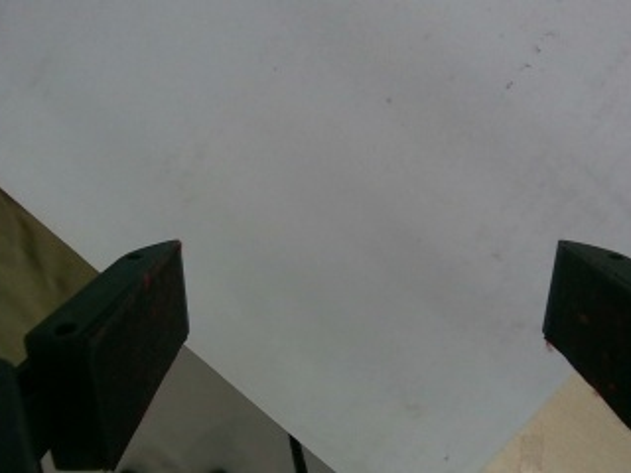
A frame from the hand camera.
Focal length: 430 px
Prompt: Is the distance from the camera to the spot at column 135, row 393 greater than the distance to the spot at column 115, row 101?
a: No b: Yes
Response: a

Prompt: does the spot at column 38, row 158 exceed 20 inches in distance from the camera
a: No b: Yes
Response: a

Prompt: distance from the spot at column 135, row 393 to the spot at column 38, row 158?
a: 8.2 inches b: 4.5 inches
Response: a

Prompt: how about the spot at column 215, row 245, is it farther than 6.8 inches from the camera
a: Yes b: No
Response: a

